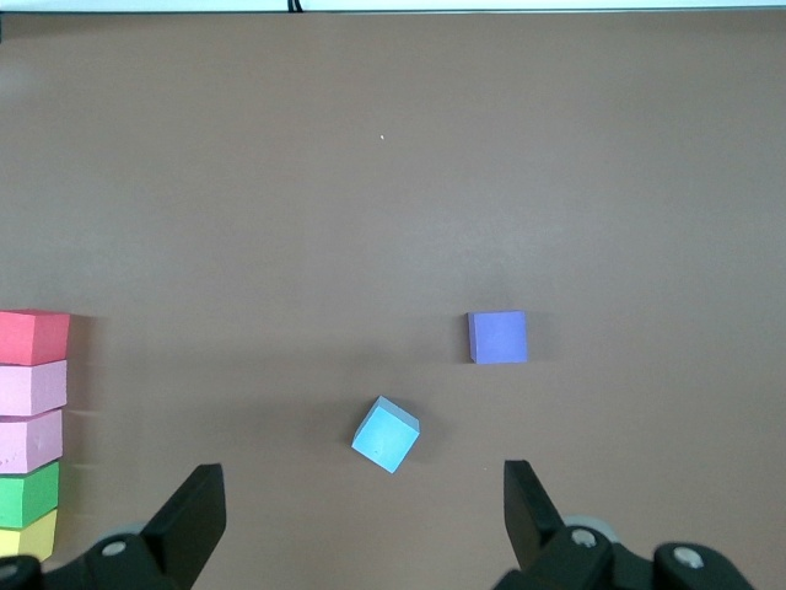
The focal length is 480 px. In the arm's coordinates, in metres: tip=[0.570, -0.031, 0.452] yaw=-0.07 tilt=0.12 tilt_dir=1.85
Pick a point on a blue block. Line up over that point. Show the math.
Blue block: pixel (388, 430)
Spot straight below the gripper: (399, 342)
Error right in the image ≈ -0.012 m
Error up in the image ≈ -0.099 m
Image right, in the arm's axes = (cos(yaw), sin(yaw)) = (cos(-0.07), sin(-0.07)) = (0.998, -0.070)
Image up, in the arm's axes = (-sin(yaw), cos(yaw)) = (0.070, 0.998)
Move = error right × image right + error up × image up = -0.012 × (0.998, -0.070) + (-0.099) × (0.070, 0.998) = (-0.019, -0.098) m
New position = tip + move = (0.570, -0.031) + (-0.019, -0.098) = (0.551, -0.129) m
Distance to move = √((-0.019)² + (-0.098)²) = 0.100 m
Lined up already (within 0.02 m)? 0.100 ≥ 0.02, so no
